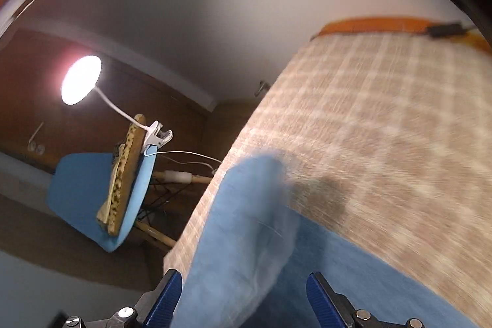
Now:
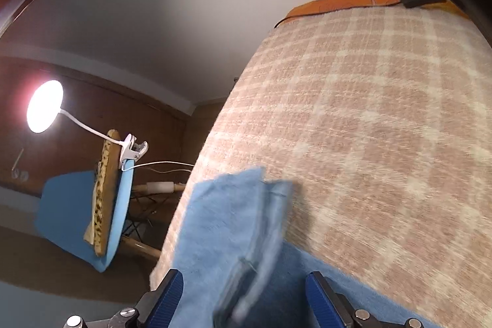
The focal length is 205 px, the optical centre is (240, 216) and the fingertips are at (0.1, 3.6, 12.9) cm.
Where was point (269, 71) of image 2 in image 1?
[305, 80]
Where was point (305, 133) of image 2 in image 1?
[337, 137]
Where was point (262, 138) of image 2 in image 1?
[298, 138]
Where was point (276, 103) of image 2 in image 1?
[312, 109]
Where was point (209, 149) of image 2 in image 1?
[242, 142]
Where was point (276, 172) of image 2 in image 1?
[310, 167]
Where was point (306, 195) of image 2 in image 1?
[336, 188]
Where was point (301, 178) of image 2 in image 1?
[332, 174]
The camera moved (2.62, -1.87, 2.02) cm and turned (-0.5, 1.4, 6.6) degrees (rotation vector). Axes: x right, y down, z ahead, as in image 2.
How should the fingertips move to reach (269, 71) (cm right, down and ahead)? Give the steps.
Match in image 1: (305, 80)
Lens distortion: too large to triangulate
Depth ≈ 20.7 cm
Right of the camera ≈ 3.6 cm
Down from the camera ≈ -18.0 cm
From the fingertips = (right, down, depth) − fingertips = (3.6, -18.0, 20.7) − (0.1, 3.6, 12.9) = (3.5, -21.6, 7.8) cm
Between the fingers? no
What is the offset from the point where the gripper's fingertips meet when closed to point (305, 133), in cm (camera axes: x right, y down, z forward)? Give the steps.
Match in image 1: (337, 137)
Lens distortion: too large to triangulate
Depth ≈ 14.8 cm
Right of the camera ≈ 5.2 cm
Down from the camera ≈ -6.6 cm
From the fingertips = (right, down, depth) − fingertips = (5.2, -6.6, 14.8) − (0.1, 3.6, 12.9) = (5.1, -10.2, 1.9) cm
Between the fingers? no
